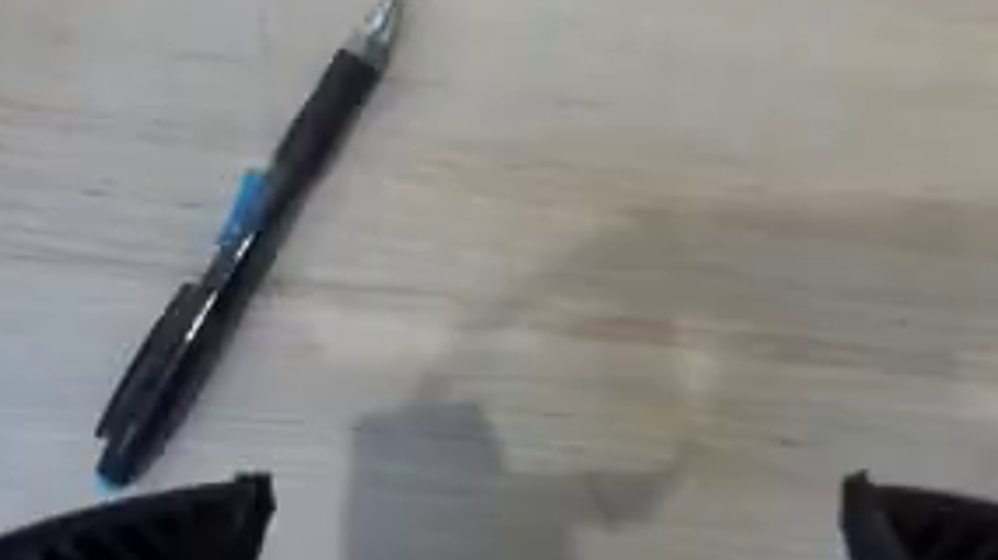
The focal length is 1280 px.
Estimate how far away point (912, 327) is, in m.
0.332
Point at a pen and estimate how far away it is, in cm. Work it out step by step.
Pixel: (243, 243)
Endpoints: (103, 483), (378, 4)
Size in the image = sqrt((378 - 103)**2 + (483 - 4)**2) = 552 px
Real size ~ 14.3 cm
Distance from the camera = focal length * real size / size in the image = 1280 * 14.3 / 552 = 33.2 cm
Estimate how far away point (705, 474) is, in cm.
33.6
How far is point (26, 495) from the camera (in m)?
0.342
